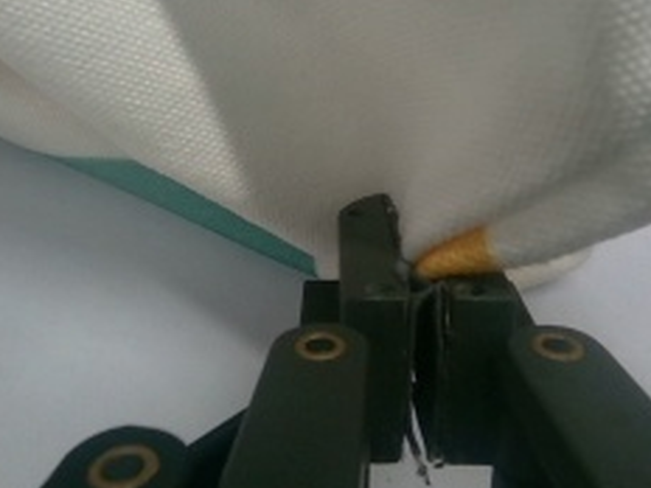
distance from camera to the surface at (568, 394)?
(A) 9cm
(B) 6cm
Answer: B
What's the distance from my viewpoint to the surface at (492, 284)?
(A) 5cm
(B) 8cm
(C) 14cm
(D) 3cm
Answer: B
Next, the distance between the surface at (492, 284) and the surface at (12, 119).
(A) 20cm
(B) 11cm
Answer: B
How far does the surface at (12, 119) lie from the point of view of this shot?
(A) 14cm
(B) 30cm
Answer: A
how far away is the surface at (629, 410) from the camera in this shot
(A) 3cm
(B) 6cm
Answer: B
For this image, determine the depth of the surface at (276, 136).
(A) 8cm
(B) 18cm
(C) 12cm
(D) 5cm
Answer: C
